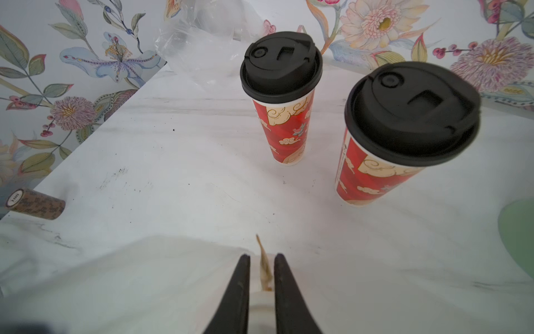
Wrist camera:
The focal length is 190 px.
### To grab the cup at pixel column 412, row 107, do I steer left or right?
right

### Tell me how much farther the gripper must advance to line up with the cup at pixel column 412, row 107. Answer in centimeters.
7.6

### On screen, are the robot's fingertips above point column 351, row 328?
yes

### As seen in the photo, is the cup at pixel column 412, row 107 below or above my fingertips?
above

